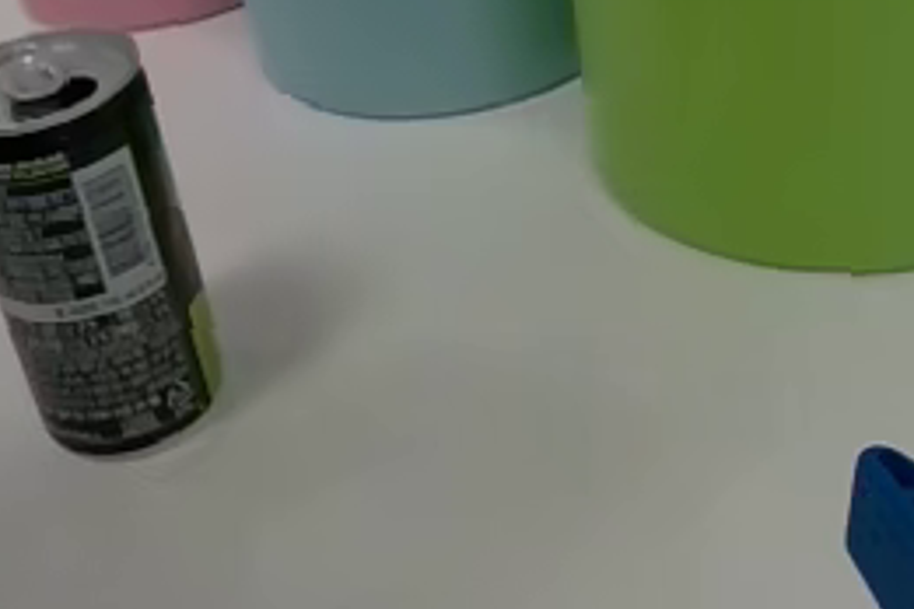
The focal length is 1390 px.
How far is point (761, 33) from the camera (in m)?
0.354
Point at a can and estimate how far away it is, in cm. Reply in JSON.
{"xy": [64, 169], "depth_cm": 32.3}
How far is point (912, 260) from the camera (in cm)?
37.5
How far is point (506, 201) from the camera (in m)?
0.442
